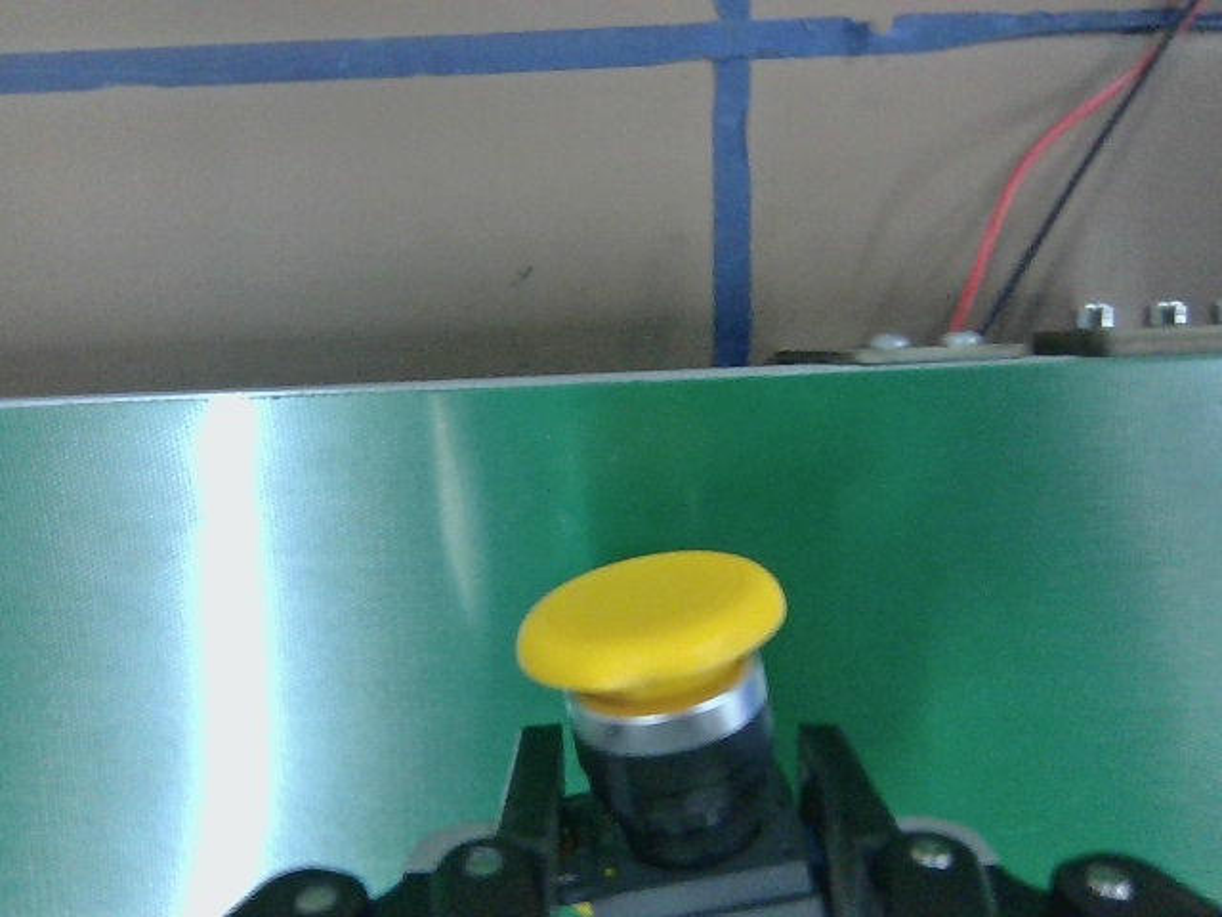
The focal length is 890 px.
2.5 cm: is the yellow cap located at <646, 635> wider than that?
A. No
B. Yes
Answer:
B
